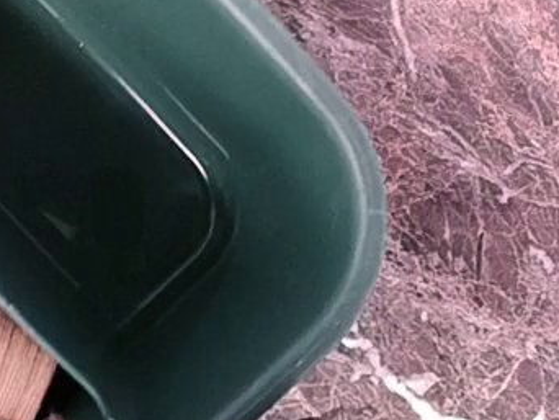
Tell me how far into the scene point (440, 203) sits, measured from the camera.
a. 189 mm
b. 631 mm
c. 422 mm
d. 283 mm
a.
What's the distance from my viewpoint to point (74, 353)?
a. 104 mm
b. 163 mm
a.
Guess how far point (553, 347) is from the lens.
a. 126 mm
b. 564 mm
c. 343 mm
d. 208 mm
d.
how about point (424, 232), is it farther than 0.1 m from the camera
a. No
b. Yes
b.
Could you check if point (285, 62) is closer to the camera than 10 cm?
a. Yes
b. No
a.
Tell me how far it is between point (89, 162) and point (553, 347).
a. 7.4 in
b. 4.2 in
a.
